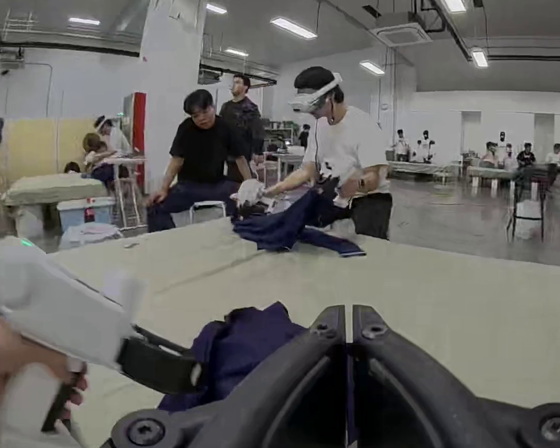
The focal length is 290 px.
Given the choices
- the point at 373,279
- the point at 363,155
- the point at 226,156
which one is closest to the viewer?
the point at 373,279

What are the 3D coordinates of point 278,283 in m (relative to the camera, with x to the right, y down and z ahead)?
(-0.007, 0.167, 0.819)

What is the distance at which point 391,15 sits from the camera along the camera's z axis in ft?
14.39

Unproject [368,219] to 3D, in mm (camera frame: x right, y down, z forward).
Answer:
(430, -16, 1386)

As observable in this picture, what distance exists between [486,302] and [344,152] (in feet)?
3.45

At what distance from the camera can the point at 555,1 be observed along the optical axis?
336.6 centimetres

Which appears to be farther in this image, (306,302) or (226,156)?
(226,156)

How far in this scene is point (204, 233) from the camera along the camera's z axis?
1319 mm

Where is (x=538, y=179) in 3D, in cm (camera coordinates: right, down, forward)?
(247.4, -35.6, 205.2)

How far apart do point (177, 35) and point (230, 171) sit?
3397 millimetres

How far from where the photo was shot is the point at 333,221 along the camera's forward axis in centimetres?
154.3

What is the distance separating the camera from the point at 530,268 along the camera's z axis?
28.22 inches

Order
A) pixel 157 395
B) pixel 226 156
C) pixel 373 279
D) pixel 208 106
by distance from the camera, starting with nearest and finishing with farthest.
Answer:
1. pixel 157 395
2. pixel 373 279
3. pixel 208 106
4. pixel 226 156

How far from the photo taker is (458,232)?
2816 mm

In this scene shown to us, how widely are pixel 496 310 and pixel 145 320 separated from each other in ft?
2.69

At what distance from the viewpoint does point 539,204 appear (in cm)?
212.2

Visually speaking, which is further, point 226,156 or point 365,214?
point 226,156

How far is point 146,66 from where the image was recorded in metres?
4.04

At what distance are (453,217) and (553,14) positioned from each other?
7030 mm

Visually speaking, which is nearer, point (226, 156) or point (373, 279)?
point (373, 279)

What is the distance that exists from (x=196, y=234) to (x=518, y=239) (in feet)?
9.71

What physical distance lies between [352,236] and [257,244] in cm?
40.9

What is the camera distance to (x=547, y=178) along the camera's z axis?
6.615 feet
